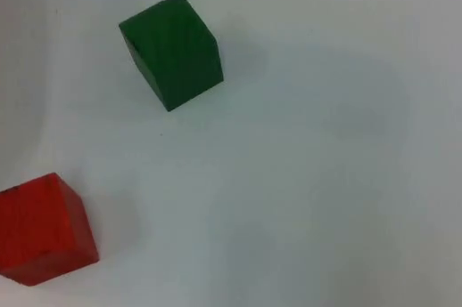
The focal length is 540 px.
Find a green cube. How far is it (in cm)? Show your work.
Location: (171, 52)
Endpoints: (150, 7), (199, 93)
Apparent size = √((199 - 150)² + (93 - 7)²) = 99 px
True size ≈ 6.6 cm
Depth = focal length · true size / apparent size = 540 · 6.6 / 99 = 36.0 cm
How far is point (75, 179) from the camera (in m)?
0.390
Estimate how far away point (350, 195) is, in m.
0.377
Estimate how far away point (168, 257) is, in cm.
36.9
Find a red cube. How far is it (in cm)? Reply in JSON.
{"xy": [36, 228], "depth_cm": 32.8}
